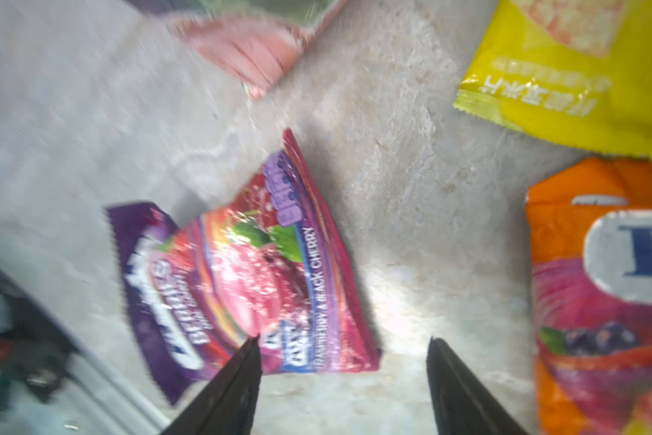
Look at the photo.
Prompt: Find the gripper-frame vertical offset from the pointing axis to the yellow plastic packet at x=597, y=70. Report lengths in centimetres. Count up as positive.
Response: +8.7

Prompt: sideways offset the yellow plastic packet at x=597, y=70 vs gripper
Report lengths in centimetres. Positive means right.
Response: +10.6

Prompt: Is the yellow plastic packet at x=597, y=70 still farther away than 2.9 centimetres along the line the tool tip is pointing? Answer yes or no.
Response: Yes

